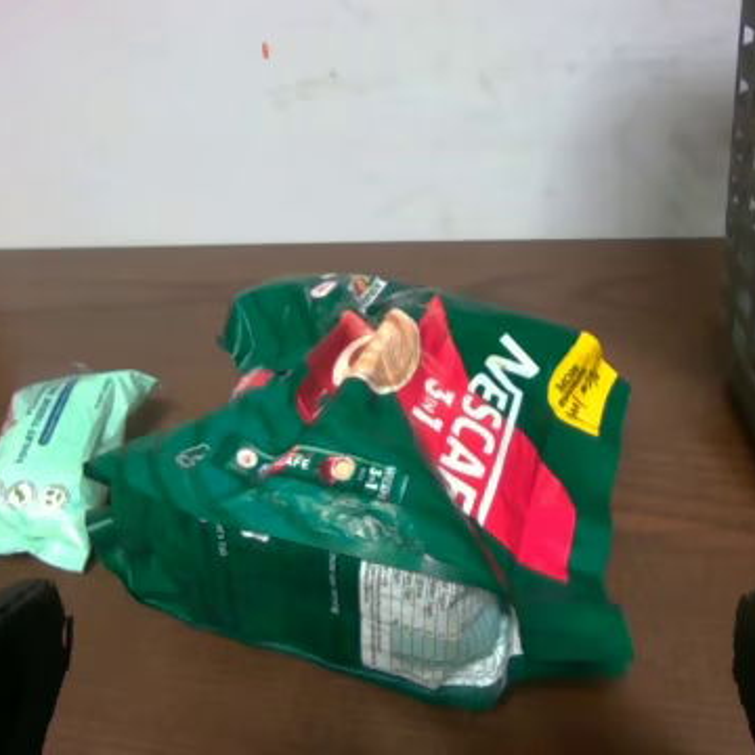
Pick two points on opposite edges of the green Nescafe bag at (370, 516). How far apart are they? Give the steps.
Physical span ≈ 17.7 cm
Edges: (329, 665), (434, 291)
Apparent span = √((434 − 329)² + (665 − 291)²) = 388 px
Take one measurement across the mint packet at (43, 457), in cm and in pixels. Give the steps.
Physical span ≈ 9.8 cm
Edges: (6, 554), (76, 376)
Apparent span = √((76 − 6)² + (554 − 376)²) = 191 px
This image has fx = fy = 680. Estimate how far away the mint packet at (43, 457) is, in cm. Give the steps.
Depth = focal length × physical span / apparent span = 680 × 9.8 / 191 = 34.9 cm
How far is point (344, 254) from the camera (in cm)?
60.7
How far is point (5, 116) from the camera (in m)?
0.602
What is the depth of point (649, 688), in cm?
25.6
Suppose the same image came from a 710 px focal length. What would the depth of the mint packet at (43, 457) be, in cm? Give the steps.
Depth = focal length × physical span / apparent span = 710 × 9.8 / 191 = 36.4 cm
